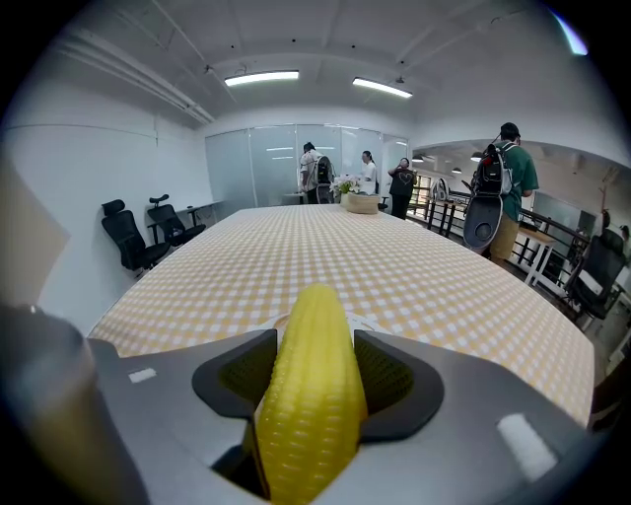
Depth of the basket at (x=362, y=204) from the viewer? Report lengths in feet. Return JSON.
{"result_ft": 2.1}
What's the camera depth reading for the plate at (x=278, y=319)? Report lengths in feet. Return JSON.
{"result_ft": 0.5}
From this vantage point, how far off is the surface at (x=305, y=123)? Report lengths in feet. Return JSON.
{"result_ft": 9.0}
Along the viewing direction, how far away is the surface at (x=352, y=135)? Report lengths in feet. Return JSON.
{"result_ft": 9.8}
